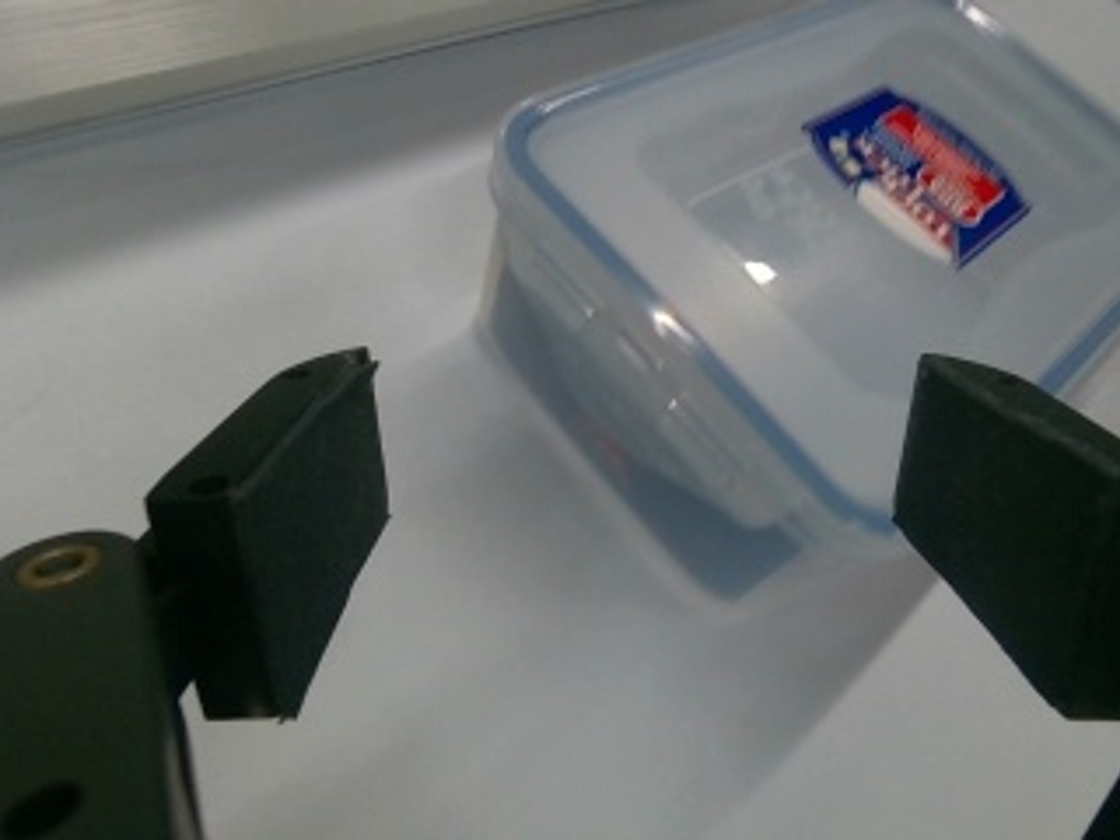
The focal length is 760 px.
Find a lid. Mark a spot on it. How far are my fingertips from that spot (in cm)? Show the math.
Where the fingertips would meet: pixel (659, 434), depth ≈ 11.2 cm
Lid: pixel (862, 201), depth ≈ 17.2 cm
Ahead = object depth - fingertip depth = 17.2 - 11.2 = 6.0 cm
Right of the fingertips ≈ 5.2 cm
Down from the fingertips ≈ -5.2 cm
Distance = sqrt(ahead^2 + right^2 + down^2) = sqrt(6.0^2 + 5.2^2 + (-5.2)^2) = 9.5 cm
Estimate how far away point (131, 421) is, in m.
0.175
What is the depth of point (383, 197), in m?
0.230
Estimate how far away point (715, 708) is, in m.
0.179
